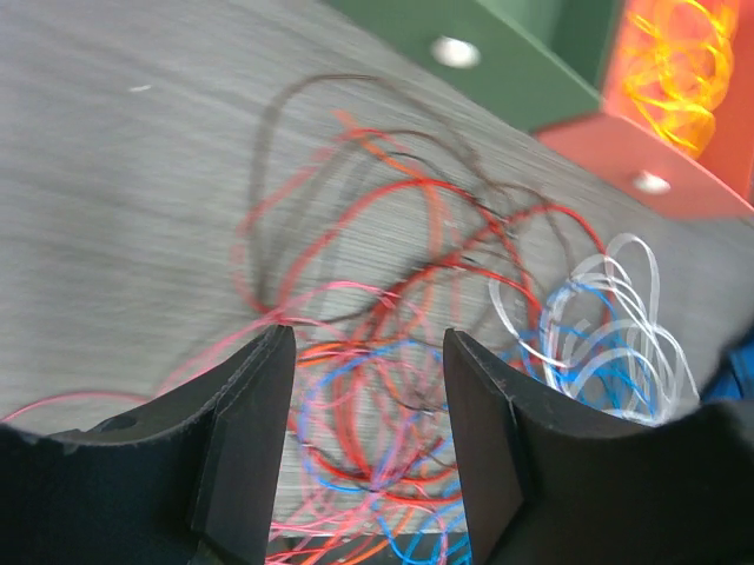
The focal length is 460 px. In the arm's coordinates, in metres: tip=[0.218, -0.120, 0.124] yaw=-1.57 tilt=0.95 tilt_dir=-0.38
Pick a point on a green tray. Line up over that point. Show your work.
Green tray: pixel (514, 81)
Going straight down, the gripper lands at: (272, 314)
Offset right in the image: about 0.135 m
Offset up in the image: about 0.137 m
Image right, in the arm's axes = (cos(yaw), sin(yaw)) = (cos(-1.57), sin(-1.57)) = (0.001, -1.000)
Image up, in the arm's axes = (-sin(yaw), cos(yaw)) = (1.000, 0.001)
Move = offset right * image right + offset up * image up = 0.135 * (0.001, -1.000) + 0.137 * (1.000, 0.001) = (0.137, -0.135) m
Target = tip + move = (0.218, -0.120) + (0.137, -0.135) = (0.355, -0.255) m
Distance to move = sqrt(0.137^2 + (-0.135)^2) = 0.192 m
Lined up before the move (within 0.02 m)? 0.192 >= 0.02, so no
